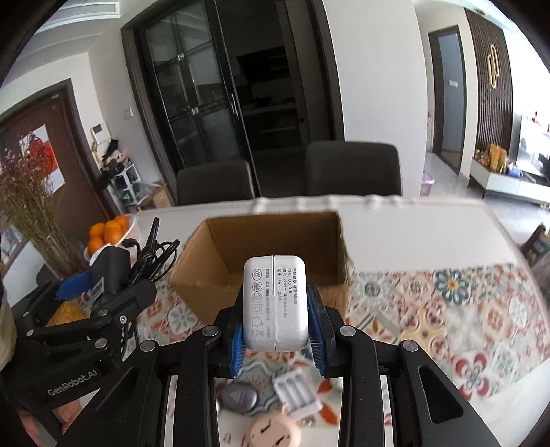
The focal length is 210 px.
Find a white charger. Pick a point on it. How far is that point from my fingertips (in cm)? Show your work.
Where the fingertips would meet: pixel (279, 295), depth ≈ 12.9 cm
White charger: pixel (274, 281), depth ≈ 9.0 cm
Ahead = object depth − fingertip depth = 9.0 − 12.9 = -3.9 cm
Right of the fingertips ≈ -0.3 cm
Down from the fingertips ≈ -1.7 cm
Total distance = √(ahead² + right² + down²) = √((-3.9)² + (-0.3)² + (-1.7)²) = 4.3 cm
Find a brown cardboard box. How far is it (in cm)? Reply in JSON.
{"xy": [207, 272], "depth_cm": 36.4}
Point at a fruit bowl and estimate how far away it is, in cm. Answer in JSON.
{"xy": [134, 233], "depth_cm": 62.6}
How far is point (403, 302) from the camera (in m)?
0.328
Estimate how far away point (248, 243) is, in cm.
38.9
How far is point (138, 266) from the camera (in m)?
0.124
